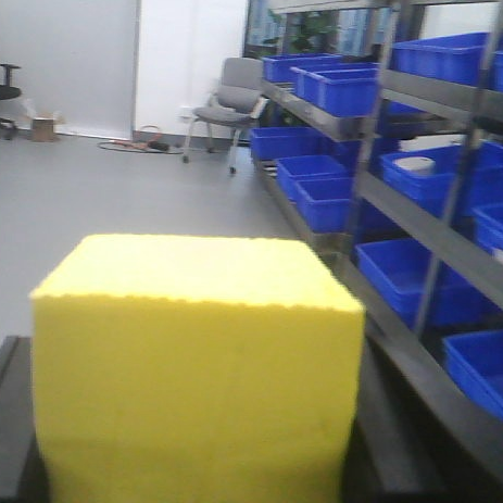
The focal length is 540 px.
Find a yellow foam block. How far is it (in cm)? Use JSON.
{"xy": [198, 374], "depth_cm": 7.6}
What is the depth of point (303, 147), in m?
3.732
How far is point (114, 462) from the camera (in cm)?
8.1
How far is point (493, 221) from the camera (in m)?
1.426
